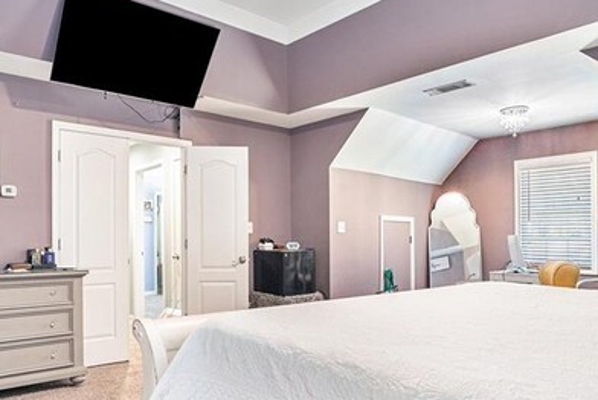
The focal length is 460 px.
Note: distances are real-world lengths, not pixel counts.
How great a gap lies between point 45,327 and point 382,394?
9.89 feet

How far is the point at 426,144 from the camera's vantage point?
19.4 ft

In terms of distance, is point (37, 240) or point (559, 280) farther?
point (559, 280)

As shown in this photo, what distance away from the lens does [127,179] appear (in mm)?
4226

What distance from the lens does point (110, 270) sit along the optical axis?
4010 mm

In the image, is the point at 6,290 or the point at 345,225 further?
the point at 345,225

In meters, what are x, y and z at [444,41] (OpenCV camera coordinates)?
(1.08, -1.18, 3.76)

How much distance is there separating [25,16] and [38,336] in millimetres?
2326

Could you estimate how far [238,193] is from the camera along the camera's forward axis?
478 cm

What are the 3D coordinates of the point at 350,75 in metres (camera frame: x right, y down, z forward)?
(0.44, -1.12, 4.40)

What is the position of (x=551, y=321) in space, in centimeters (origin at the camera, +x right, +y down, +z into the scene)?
(86, 43, 167)

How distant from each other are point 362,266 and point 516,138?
2.59 meters

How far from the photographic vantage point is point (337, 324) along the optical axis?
1.51m

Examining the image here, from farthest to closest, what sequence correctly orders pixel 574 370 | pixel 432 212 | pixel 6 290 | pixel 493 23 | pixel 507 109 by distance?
pixel 432 212
pixel 507 109
pixel 493 23
pixel 6 290
pixel 574 370

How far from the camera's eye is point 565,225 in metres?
5.80

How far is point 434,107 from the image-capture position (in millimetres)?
4941

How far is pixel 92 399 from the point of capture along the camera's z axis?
294 cm

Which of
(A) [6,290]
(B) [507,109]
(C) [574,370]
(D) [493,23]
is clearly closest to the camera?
(C) [574,370]

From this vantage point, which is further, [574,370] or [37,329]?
[37,329]

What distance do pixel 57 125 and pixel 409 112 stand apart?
3489mm

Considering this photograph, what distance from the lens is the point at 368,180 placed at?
5699 mm

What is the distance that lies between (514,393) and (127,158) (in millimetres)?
4001

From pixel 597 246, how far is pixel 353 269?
2.68m
